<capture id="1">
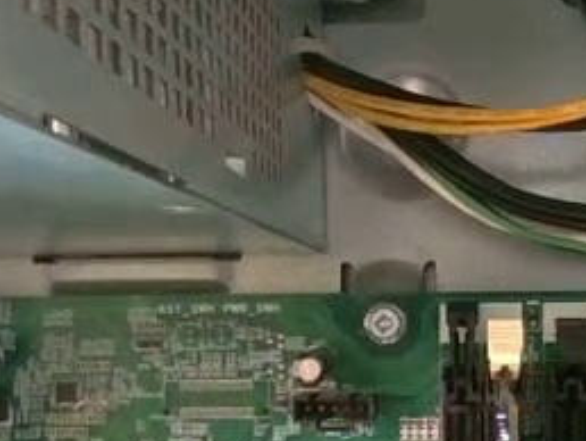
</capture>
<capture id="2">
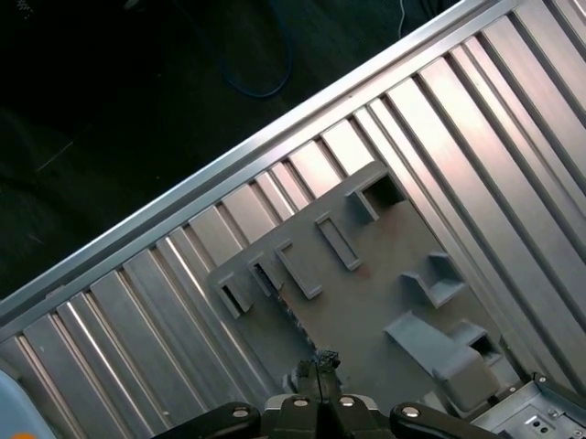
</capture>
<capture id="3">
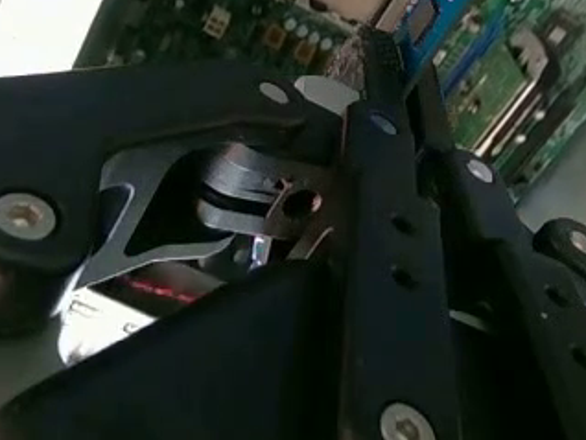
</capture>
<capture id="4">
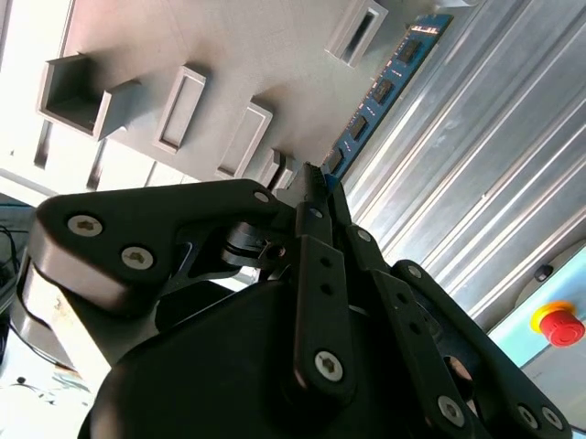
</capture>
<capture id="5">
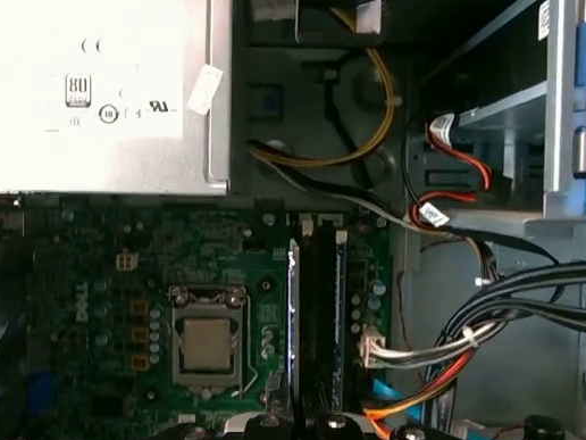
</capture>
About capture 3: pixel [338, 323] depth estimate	8.0 centimetres
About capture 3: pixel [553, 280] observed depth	9.9 centimetres
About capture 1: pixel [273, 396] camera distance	18.2 centimetres
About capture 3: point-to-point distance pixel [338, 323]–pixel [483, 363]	2.2 centimetres
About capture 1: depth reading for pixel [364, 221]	19.3 centimetres
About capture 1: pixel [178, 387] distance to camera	18.6 centimetres
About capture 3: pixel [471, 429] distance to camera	8.1 centimetres
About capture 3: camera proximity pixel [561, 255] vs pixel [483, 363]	pixel [483, 363]
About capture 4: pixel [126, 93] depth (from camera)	22.9 centimetres
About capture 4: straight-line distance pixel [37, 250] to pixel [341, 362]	6.4 centimetres
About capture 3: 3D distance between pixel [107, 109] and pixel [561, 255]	7.2 centimetres
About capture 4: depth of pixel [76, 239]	7.2 centimetres
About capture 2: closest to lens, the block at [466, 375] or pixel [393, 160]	the block at [466, 375]
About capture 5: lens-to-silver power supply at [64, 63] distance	14.5 centimetres
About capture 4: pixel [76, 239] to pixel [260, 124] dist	18.4 centimetres
